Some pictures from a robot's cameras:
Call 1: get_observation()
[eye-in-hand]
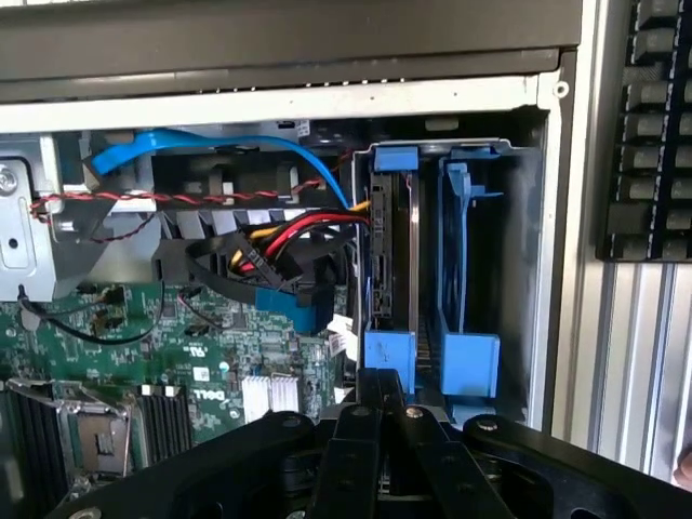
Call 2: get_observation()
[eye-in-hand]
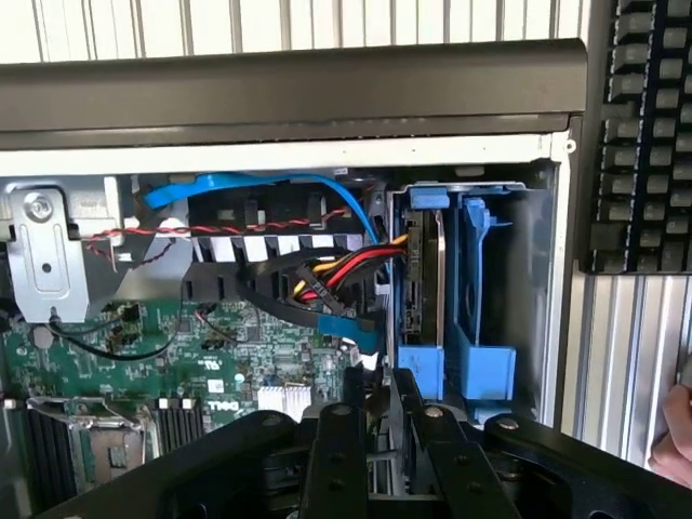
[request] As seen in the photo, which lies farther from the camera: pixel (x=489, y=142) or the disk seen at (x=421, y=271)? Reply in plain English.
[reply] Out of pixel (x=489, y=142) and the disk seen at (x=421, y=271), the one further from the camera is the disk seen at (x=421, y=271).
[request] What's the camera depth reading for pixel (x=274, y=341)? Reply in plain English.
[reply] In camera coordinates, pixel (x=274, y=341) has a depth of 354 mm.
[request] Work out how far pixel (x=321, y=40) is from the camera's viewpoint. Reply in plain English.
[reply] The scene depth at pixel (x=321, y=40) is 333 mm.
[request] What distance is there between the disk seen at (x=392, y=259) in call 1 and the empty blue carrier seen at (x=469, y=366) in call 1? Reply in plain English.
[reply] The actual distance between the disk seen at (x=392, y=259) in call 1 and the empty blue carrier seen at (x=469, y=366) in call 1 is close to 54 mm.
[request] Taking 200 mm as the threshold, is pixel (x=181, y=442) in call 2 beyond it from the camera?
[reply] Yes
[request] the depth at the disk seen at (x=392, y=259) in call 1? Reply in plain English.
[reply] Measured from the camera, the disk seen at (x=392, y=259) in call 1 is 174 mm away.
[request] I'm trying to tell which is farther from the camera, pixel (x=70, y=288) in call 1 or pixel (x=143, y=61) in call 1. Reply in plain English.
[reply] Between pixel (x=70, y=288) in call 1 and pixel (x=143, y=61) in call 1, the more distant from the lens is pixel (x=70, y=288) in call 1.
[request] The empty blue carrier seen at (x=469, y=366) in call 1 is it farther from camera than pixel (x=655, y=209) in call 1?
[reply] No
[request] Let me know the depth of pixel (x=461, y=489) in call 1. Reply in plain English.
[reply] The camera is separated from pixel (x=461, y=489) in call 1 by 74 mm.
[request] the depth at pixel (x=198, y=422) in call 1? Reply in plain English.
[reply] From where the picture was taken, pixel (x=198, y=422) in call 1 is about 358 mm away.
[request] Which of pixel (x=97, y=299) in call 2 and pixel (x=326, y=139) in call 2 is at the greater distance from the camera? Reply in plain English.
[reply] Out of pixel (x=97, y=299) in call 2 and pixel (x=326, y=139) in call 2, the one further from the camera is pixel (x=97, y=299) in call 2.
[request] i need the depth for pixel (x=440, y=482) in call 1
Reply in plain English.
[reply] Pixel (x=440, y=482) in call 1 lies at roughly 76 mm from the camera.
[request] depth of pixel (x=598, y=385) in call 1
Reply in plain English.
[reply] Pixel (x=598, y=385) in call 1 has a depth from the camera of 329 mm.
